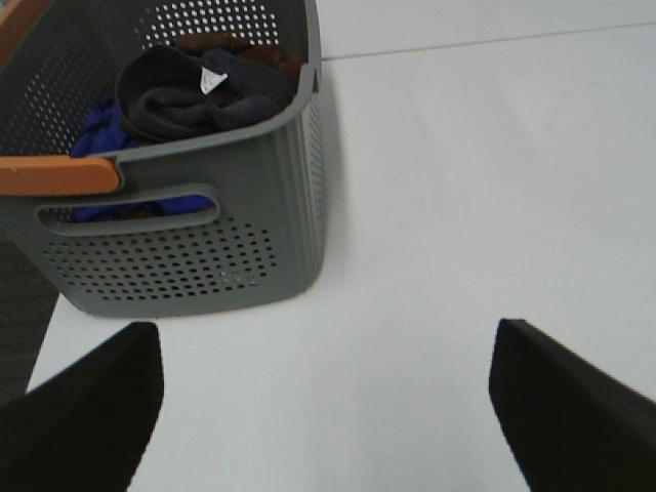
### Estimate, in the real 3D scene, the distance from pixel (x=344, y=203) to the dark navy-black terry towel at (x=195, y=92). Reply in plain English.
approx 0.184 metres

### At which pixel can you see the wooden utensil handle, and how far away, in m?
I'd need a view that shows the wooden utensil handle, and this one doesn't.

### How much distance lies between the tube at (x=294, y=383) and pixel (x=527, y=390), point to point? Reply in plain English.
I can't find the tube in this picture.

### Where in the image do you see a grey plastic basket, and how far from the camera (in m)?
(x=205, y=236), 0.370 metres

